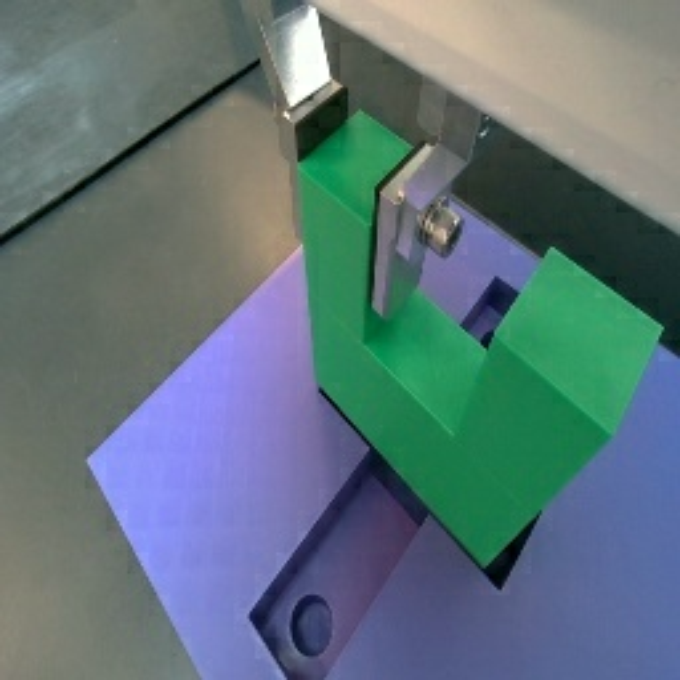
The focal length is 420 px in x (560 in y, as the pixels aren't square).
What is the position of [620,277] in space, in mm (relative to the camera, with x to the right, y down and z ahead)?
(194, -31, 277)

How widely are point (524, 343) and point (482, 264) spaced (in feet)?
0.48

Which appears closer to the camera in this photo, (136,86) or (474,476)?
(474,476)

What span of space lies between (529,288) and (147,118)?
0.40 metres

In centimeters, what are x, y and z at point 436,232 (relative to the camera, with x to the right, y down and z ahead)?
(2.8, -2.2, 11.3)

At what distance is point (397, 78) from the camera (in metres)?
0.35

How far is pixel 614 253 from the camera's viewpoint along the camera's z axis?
10.88 inches

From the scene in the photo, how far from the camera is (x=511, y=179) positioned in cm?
31.5

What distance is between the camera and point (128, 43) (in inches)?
15.46

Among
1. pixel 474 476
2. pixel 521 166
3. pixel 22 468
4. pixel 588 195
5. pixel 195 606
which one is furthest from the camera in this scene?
pixel 521 166

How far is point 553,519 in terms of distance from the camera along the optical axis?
176mm

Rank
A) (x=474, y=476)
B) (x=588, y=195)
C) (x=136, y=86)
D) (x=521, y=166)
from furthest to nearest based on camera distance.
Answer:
1. (x=136, y=86)
2. (x=521, y=166)
3. (x=588, y=195)
4. (x=474, y=476)

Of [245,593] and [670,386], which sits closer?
[245,593]

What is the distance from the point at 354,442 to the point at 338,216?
0.09 meters

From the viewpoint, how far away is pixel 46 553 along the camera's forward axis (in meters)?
0.23

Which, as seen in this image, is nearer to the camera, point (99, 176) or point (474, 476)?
point (474, 476)

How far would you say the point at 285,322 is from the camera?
231 mm

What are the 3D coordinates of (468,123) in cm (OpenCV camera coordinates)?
(3.4, -4.0, 10.2)

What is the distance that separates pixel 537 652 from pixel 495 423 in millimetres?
83

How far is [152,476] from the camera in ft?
0.64

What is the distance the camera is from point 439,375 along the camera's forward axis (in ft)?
0.51

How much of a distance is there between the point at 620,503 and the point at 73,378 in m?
0.33

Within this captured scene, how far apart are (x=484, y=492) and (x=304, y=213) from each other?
3.79 inches
